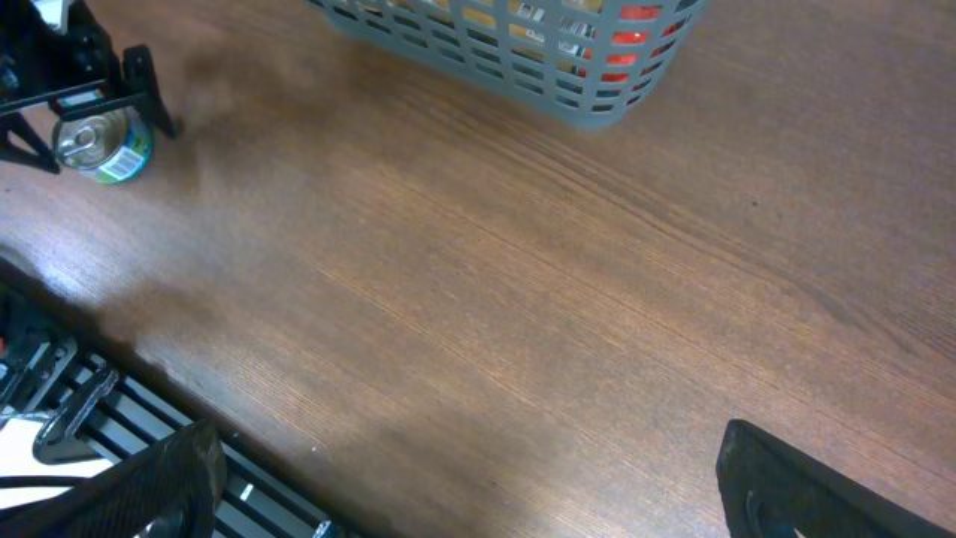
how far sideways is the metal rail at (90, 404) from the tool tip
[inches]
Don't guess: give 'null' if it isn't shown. 12.2 in to the left, approximately.
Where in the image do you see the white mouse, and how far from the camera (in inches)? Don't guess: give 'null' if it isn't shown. null
